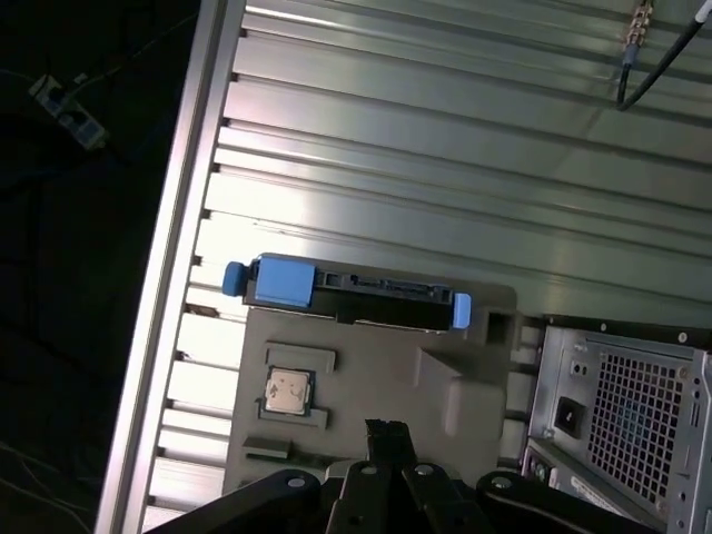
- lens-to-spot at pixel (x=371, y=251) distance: 36.8 cm
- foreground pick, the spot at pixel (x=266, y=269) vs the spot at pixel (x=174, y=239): the spot at pixel (x=266, y=269)
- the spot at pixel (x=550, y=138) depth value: 37.6 cm
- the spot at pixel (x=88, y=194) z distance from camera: 113.9 cm
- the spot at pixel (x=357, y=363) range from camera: 35.5 cm
